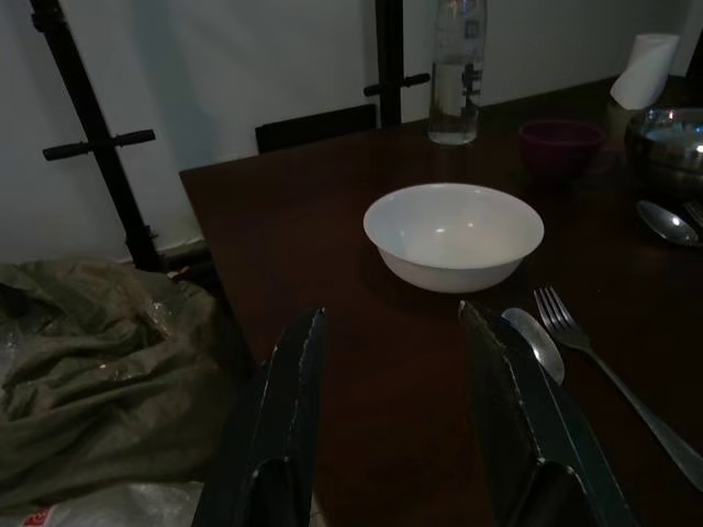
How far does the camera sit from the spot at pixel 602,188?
554 millimetres
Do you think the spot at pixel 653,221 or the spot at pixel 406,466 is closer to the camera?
the spot at pixel 406,466
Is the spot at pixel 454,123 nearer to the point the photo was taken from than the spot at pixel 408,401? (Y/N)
N
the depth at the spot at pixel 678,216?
453 millimetres
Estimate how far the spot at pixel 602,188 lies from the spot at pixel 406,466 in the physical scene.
450 millimetres
